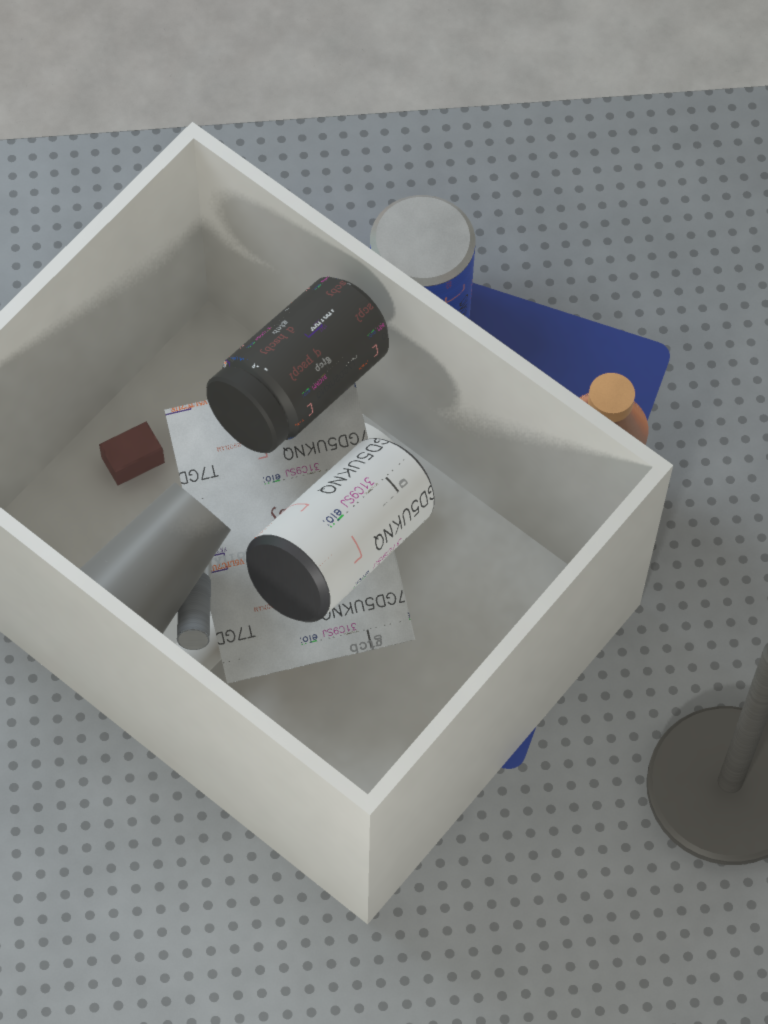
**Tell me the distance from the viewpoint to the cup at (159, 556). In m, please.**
1.75 m.

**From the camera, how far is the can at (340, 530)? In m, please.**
1.73 m.

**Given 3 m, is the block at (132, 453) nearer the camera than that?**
Yes.

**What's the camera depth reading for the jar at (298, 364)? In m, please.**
1.77 m.

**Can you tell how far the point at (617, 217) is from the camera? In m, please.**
2.08 m.

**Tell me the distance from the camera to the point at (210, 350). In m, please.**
2.02 m.

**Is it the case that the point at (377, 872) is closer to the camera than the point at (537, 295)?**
Yes.

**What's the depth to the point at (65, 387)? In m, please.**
1.92 m.

